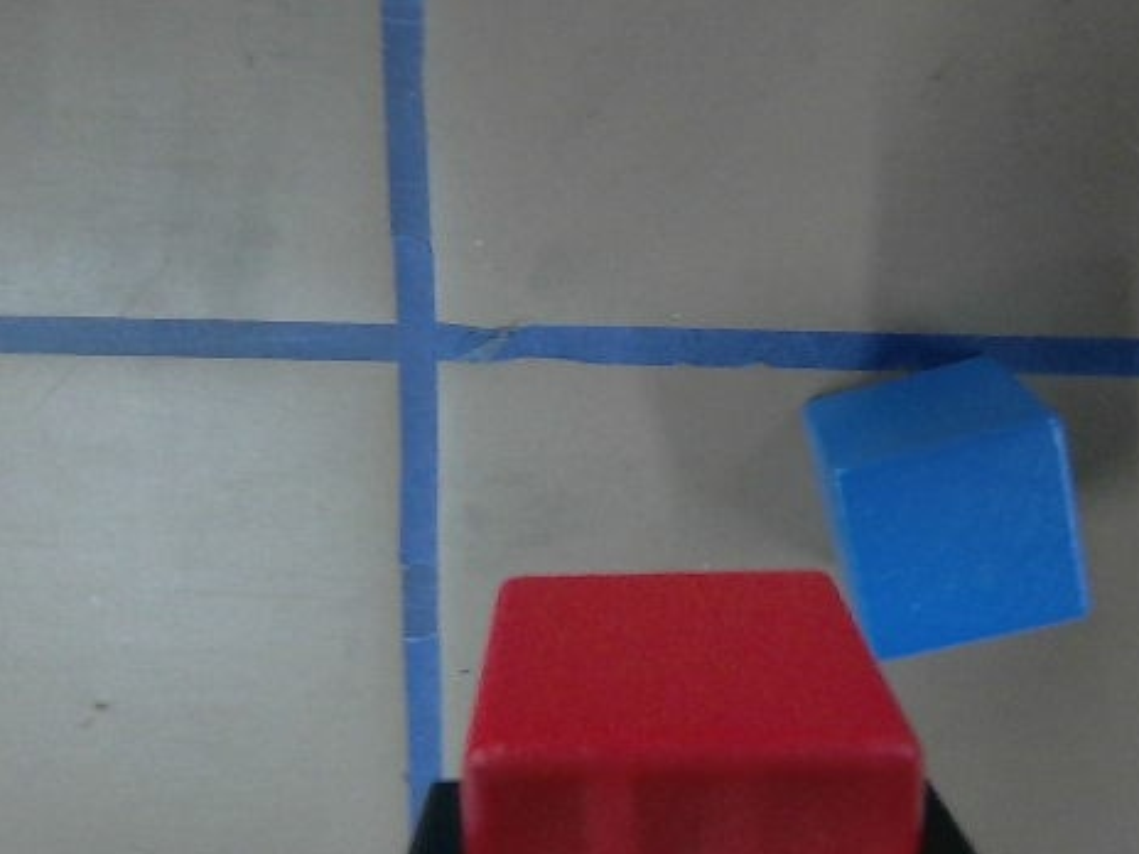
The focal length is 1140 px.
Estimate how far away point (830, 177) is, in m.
0.272
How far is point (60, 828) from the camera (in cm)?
33.9
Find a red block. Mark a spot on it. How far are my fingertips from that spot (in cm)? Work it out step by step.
Where the fingertips would meet: pixel (675, 840), depth ≈ 16.0 cm
Red block: pixel (693, 786), depth ≈ 12.1 cm
Ahead = object depth - fingertip depth = 12.1 - 16.0 = -3.9 cm
Right of the fingertips ≈ -0.1 cm
Down from the fingertips ≈ -2.0 cm
Total distance = sqrt(ahead^2 + right^2 + down^2) = sqrt((-3.9)^2 + (-0.1)^2 + (-2.0)^2) = 4.4 cm
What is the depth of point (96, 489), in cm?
30.4
